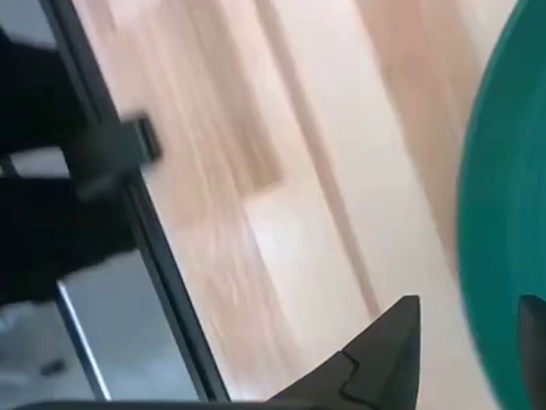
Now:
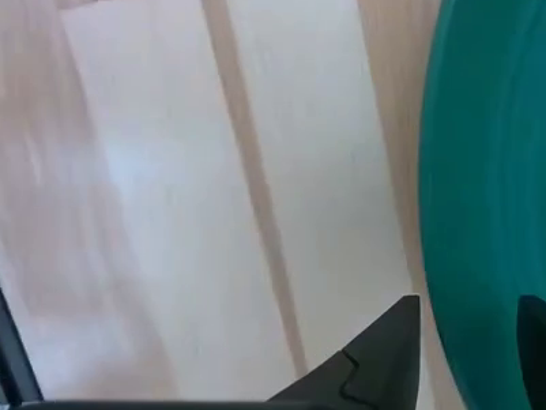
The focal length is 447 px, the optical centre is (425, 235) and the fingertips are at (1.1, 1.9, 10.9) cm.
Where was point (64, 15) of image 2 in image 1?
[243, 201]
